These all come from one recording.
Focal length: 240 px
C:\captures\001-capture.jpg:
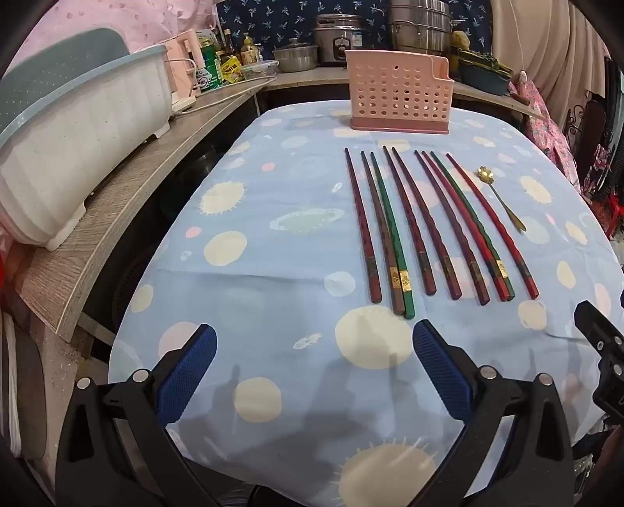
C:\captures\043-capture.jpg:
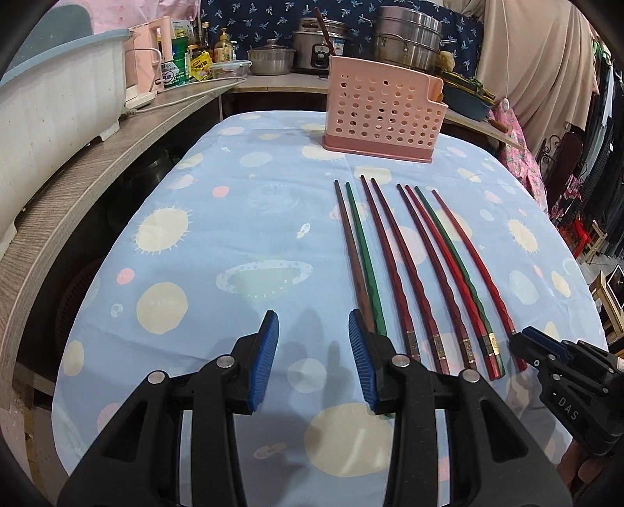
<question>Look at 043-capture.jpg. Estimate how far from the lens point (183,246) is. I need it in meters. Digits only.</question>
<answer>0.194</answer>
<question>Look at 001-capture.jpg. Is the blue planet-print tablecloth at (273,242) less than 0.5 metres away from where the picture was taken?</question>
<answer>Yes.</answer>
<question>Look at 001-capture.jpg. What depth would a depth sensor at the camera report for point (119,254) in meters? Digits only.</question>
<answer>0.468</answer>
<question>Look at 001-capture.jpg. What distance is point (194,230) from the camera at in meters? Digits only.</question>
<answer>0.251</answer>
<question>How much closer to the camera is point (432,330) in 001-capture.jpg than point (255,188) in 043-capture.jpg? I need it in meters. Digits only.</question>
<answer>0.158</answer>
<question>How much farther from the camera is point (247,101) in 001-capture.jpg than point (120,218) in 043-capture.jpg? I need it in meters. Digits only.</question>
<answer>0.182</answer>
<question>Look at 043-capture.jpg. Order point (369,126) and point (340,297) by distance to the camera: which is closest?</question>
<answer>point (340,297)</answer>
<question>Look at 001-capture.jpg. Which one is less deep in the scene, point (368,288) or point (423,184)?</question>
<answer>point (368,288)</answer>
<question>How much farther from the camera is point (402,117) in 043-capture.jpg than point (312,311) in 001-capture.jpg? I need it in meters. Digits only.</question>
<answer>0.115</answer>
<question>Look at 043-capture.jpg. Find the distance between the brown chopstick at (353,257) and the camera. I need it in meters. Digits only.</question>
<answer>0.197</answer>
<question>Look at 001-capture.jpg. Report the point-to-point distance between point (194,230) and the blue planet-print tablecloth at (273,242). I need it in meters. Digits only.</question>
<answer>0.104</answer>
